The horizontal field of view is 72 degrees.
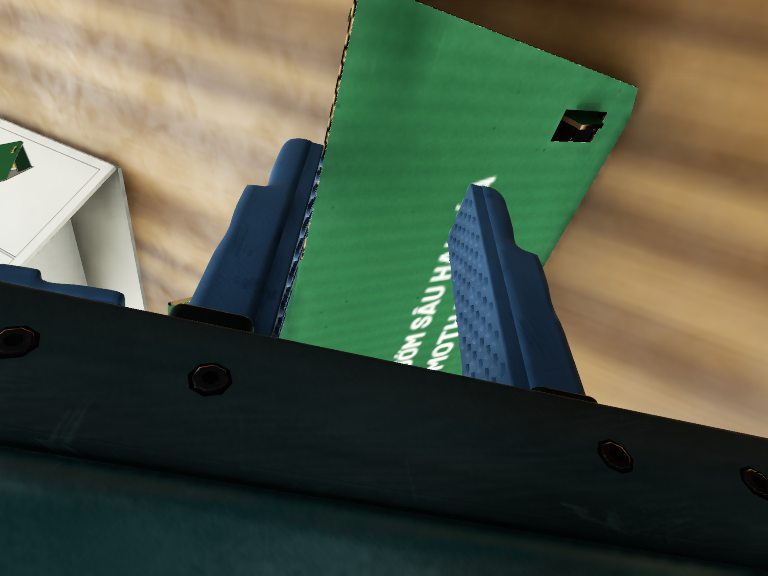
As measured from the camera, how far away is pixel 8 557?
41mm

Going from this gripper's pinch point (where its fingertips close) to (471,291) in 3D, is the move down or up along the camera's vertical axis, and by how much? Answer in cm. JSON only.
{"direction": "down", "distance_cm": 2.8}

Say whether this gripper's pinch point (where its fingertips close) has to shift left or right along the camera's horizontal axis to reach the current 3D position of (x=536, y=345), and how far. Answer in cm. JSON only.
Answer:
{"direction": "right", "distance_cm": 2.7}

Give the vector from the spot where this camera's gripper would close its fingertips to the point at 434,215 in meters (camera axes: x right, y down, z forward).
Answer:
(0.017, 0.000, 0.046)

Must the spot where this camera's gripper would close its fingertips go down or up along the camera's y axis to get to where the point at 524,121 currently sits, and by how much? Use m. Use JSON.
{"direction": "up", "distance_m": 0.032}

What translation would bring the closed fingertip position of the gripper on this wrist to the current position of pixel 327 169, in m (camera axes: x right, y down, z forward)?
(-0.019, -0.009, 0.009)

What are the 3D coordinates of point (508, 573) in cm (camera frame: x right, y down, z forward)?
(1.2, 2.7, 5.1)

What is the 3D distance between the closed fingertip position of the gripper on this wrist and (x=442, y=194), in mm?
45

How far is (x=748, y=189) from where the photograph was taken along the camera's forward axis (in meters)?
0.205

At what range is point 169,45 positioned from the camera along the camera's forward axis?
324 millimetres

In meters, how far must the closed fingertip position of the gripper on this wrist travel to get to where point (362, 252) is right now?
0.044

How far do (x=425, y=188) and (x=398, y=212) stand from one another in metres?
0.013

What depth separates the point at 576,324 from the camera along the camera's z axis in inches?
10.55

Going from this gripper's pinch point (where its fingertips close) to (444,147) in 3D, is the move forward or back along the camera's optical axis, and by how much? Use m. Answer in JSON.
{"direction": "forward", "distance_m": 0.025}

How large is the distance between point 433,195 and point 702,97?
0.110 m

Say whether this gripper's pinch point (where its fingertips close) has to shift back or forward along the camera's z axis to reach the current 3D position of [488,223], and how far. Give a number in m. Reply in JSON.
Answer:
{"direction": "back", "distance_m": 0.019}

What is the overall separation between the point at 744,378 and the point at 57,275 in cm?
52.6

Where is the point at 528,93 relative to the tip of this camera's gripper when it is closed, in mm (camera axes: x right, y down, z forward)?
(47, -39, 27)

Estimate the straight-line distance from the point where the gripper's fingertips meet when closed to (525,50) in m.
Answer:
0.065

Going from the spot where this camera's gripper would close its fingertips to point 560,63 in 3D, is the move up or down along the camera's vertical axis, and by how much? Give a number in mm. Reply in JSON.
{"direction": "up", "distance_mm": 48}
